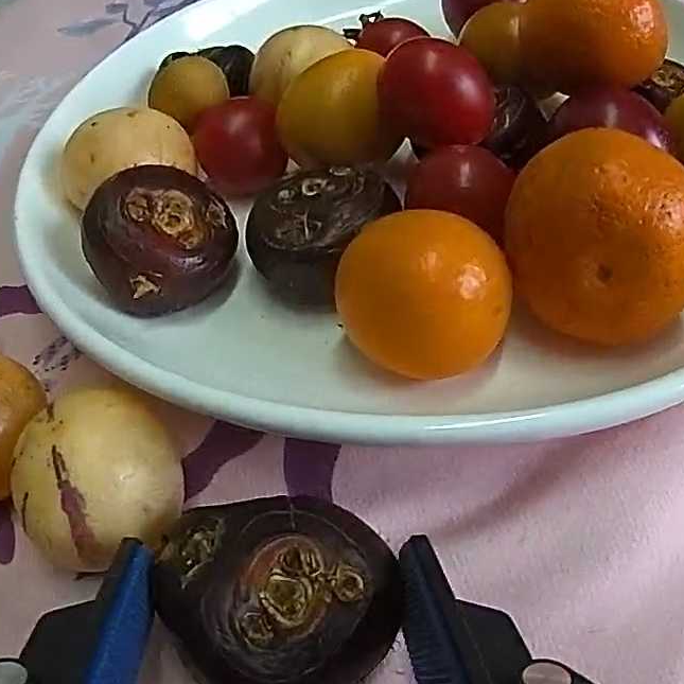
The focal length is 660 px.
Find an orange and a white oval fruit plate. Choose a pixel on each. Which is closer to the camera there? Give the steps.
Orange: at (423, 296), depth ≈ 12.5 cm
White oval fruit plate: at (247, 358), depth ≈ 15.8 cm
Depths: 12.5 < 15.8
Answer: orange
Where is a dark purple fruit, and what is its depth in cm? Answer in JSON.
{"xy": [282, 593], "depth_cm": 10.9}
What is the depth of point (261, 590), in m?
0.109
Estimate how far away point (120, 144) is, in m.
0.176
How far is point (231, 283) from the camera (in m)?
0.178
